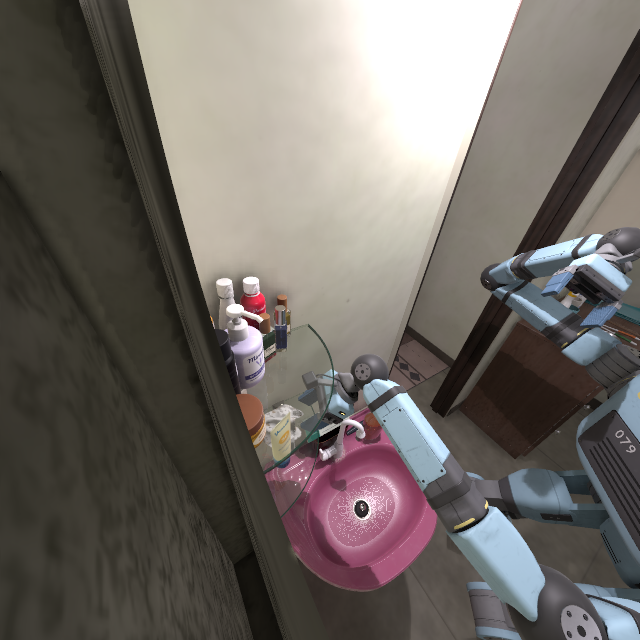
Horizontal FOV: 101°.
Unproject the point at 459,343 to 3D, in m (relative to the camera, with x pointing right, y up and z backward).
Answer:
(1.148, -0.193, -2.161)

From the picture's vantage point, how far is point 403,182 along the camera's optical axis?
483mm

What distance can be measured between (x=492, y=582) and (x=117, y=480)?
49.7cm

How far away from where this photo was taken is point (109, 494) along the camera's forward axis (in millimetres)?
241

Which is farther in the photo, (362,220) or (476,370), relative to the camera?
(476,370)

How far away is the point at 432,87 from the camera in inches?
16.07

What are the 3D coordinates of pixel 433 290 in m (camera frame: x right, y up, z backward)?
(0.966, 0.251, -2.234)

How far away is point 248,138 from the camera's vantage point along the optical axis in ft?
1.041

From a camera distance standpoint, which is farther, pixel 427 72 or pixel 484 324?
pixel 484 324

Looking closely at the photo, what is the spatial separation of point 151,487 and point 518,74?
227.6 cm

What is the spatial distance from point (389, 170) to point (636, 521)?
892 mm

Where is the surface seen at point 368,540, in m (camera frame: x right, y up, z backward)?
(0.142, -0.644, -0.767)

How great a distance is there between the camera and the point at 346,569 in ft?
2.095

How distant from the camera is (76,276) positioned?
30.3 cm

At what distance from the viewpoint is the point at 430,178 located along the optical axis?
0.514 m

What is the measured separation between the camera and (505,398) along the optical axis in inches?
64.22

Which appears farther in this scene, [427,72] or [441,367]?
[441,367]

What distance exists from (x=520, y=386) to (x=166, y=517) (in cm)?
181.0

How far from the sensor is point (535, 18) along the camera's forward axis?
4.260 ft

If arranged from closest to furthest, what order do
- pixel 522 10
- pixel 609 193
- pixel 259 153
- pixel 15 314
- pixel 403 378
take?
pixel 15 314 → pixel 259 153 → pixel 609 193 → pixel 522 10 → pixel 403 378

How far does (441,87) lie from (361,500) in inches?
41.26

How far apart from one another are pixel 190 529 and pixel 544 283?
1745 millimetres

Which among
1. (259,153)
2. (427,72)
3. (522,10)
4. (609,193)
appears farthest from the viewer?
(522,10)
